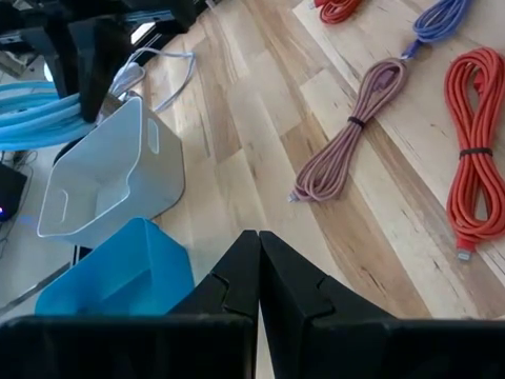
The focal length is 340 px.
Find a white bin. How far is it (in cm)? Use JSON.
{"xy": [116, 183], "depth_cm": 53.3}
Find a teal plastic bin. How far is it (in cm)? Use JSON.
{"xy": [129, 279], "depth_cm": 41.3}
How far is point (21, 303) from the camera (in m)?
2.348
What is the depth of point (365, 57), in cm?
35.0
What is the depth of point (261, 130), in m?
0.397
